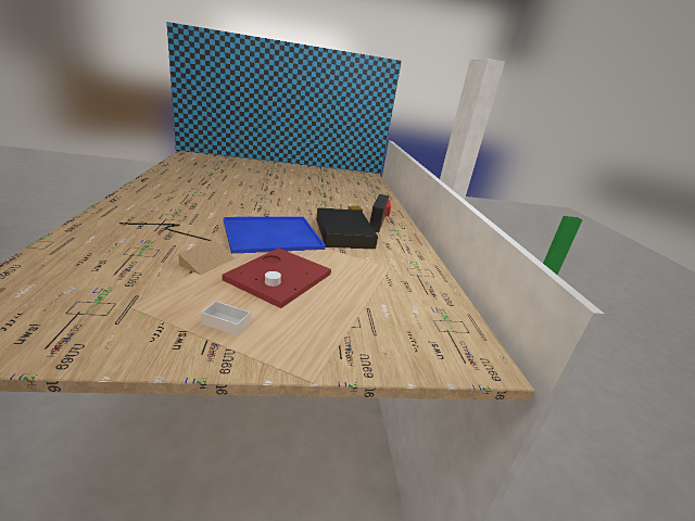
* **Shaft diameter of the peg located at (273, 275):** 36 millimeters
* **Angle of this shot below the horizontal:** 27°
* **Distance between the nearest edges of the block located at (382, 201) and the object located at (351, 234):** 14 millimeters
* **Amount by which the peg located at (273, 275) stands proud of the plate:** 19 millimeters
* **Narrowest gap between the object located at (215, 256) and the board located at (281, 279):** 52 millimeters
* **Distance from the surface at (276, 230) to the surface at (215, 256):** 263 millimeters
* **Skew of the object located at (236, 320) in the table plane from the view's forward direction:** 76°
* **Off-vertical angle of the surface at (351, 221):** 90°
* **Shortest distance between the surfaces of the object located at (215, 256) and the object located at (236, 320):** 155 millimeters
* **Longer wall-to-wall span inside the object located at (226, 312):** 75 millimeters
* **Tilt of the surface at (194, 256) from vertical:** 65°
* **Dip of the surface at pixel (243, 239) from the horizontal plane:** 0°
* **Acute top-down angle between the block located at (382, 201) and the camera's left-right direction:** 78°
